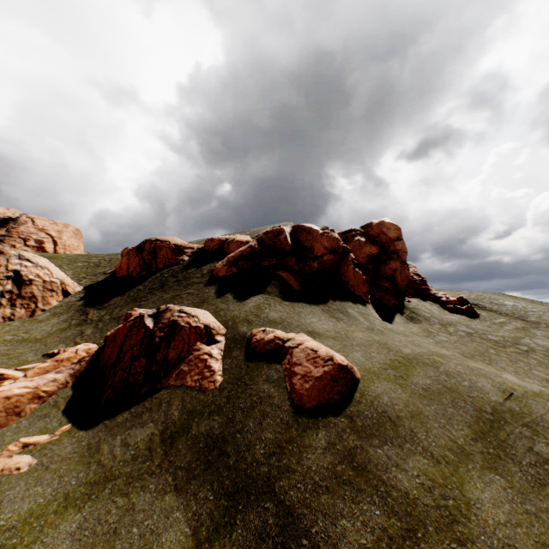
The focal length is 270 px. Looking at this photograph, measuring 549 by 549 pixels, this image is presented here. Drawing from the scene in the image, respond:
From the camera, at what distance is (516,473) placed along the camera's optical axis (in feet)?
27.1

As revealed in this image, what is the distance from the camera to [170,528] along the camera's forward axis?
271 inches

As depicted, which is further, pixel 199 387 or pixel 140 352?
pixel 140 352

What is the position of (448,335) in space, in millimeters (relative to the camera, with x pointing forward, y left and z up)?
(19766, -12508, -4416)

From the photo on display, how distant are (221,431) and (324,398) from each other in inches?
140

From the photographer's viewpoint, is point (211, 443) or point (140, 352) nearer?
point (211, 443)

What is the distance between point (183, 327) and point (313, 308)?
7.38 meters

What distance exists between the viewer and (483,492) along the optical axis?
7449 millimetres

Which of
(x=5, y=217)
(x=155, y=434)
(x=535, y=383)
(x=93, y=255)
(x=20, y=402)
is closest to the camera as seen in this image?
(x=155, y=434)

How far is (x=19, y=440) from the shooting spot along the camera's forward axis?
9305mm

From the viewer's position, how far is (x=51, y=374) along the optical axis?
12.2m

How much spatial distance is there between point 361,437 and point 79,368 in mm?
12386

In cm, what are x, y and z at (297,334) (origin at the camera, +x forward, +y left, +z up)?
(1290, -107, -280)

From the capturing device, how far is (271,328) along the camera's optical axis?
504 inches

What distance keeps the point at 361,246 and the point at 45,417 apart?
84.1 ft

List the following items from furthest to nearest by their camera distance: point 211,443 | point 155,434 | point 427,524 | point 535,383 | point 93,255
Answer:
point 93,255
point 535,383
point 155,434
point 211,443
point 427,524

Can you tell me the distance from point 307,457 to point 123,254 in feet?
84.1

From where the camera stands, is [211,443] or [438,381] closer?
[211,443]

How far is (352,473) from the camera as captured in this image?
7.43m

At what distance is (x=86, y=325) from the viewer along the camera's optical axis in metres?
17.5

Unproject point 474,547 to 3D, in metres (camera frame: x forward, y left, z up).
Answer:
(6.25, -4.56, -6.22)

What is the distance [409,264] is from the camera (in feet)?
103

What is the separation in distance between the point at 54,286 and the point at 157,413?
17107mm
